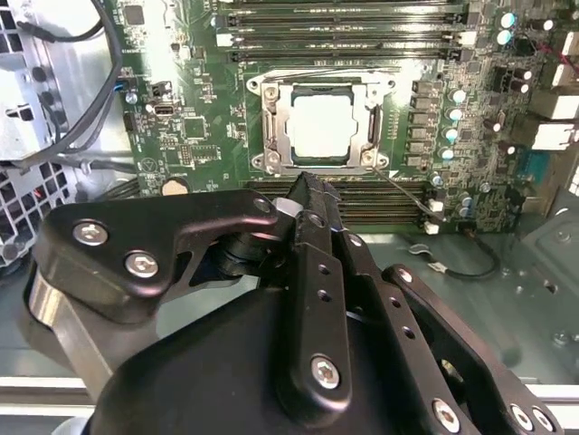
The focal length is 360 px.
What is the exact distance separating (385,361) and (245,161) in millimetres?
215

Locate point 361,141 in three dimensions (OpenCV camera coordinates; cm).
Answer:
(5.2, -5.3, 25.6)

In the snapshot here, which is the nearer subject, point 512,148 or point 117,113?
point 512,148

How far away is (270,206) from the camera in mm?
117

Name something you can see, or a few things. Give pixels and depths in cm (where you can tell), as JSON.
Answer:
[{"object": "cpu cover", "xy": [272, 130], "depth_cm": 25.5}, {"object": "thin wire lever", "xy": [403, 192]}]

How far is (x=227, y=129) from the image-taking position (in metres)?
0.262

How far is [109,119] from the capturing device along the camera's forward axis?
0.275m

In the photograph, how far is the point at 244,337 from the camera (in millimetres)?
70

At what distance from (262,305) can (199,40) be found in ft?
0.693

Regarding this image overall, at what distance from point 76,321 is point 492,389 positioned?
9.1cm

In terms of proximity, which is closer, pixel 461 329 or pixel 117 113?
pixel 461 329

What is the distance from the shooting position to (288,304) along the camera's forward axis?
0.264ft

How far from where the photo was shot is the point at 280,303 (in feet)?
0.275

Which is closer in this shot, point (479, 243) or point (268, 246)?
point (268, 246)

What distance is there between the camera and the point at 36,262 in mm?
69

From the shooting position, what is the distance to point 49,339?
0.075m

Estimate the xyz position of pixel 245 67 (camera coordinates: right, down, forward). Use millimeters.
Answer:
(-28, -100, 241)

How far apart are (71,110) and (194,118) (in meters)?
0.099
